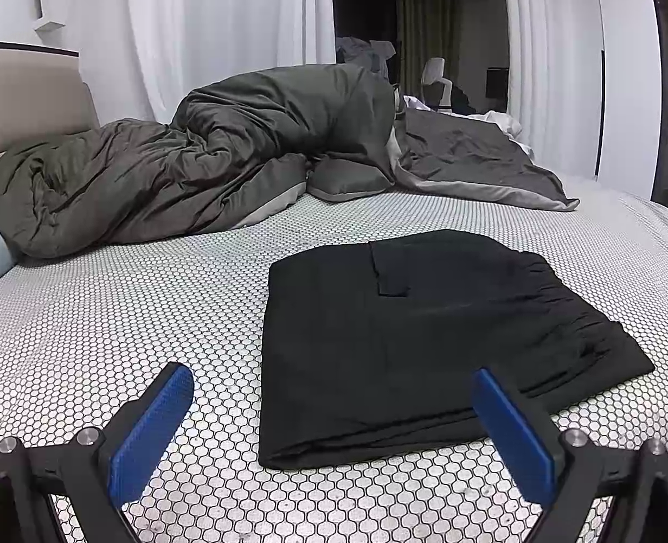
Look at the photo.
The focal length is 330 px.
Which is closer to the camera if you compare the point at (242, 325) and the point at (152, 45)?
Between the point at (152, 45) and the point at (242, 325), the nearer to the camera turns out to be the point at (242, 325).
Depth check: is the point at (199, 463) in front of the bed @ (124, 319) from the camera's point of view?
yes
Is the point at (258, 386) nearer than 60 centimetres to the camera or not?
yes
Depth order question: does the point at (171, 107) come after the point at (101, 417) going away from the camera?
yes
